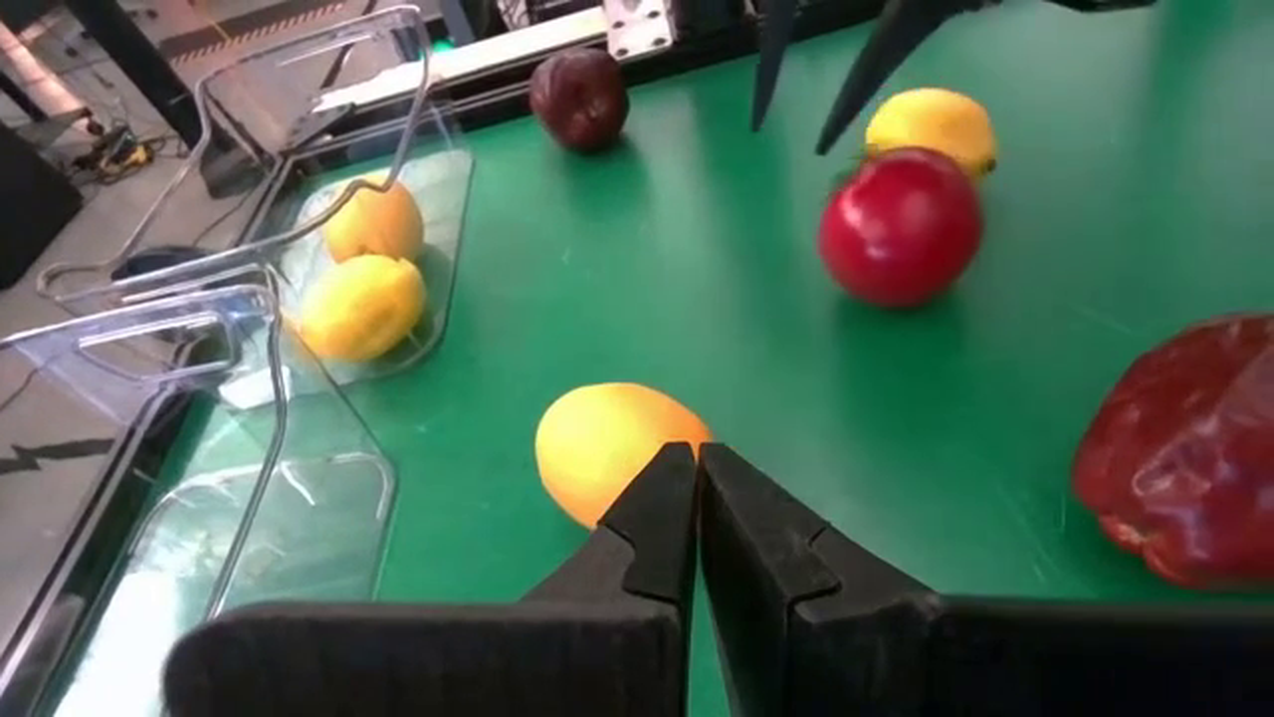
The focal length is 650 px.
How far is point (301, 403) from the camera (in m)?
0.37
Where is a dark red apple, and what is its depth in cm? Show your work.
Location: (578, 80)
Edge pixels: (579, 48), (579, 150)
Size in the image = 150 - 48 = 102 px
True size ~ 6.4 cm
Distance = focal length * true size / size in the image = 650 * 6.4 / 102 = 40.8 cm
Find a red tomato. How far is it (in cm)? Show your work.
Location: (900, 230)
Edge pixels: (852, 179), (954, 280)
Size in the image = sqrt((954 - 852)**2 + (280 - 179)**2) = 144 px
True size ~ 6.0 cm
Distance = focal length * true size / size in the image = 650 * 6.0 / 144 = 27.1 cm
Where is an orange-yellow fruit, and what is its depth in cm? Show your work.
Location: (612, 421)
Edge pixels: (543, 486), (667, 396)
Size in the image = sqrt((667 - 543)**2 + (486 - 396)**2) = 153 px
True size ~ 5.7 cm
Distance = focal length * true size / size in the image = 650 * 5.7 / 153 = 24.2 cm
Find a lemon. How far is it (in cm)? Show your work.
Location: (930, 118)
Edge pixels: (872, 115), (994, 141)
Size in the image = sqrt((994 - 872)**2 + (141 - 115)**2) = 125 px
True size ~ 6.2 cm
Distance = focal length * true size / size in the image = 650 * 6.2 / 125 = 32.2 cm
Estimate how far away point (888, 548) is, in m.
0.23
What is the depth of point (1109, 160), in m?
0.33
